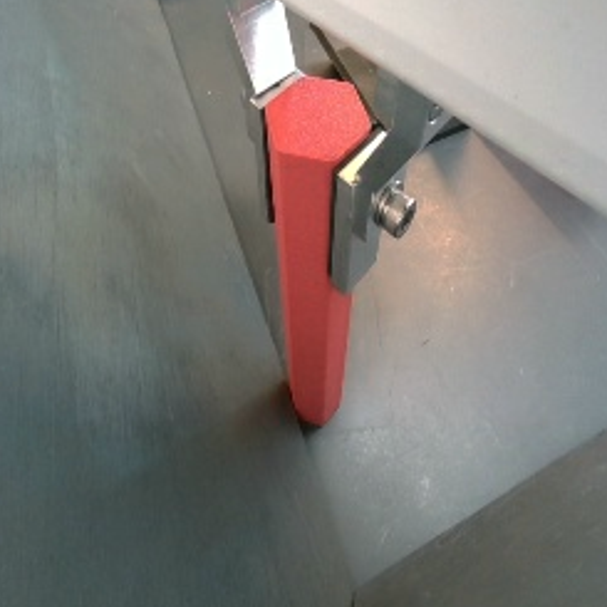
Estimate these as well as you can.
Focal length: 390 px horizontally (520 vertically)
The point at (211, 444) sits 17.2 cm from the camera.
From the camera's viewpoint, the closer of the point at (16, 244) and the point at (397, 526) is the point at (16, 244).
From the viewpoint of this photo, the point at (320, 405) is 21.3 cm away.
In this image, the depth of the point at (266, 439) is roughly 19.7 cm.
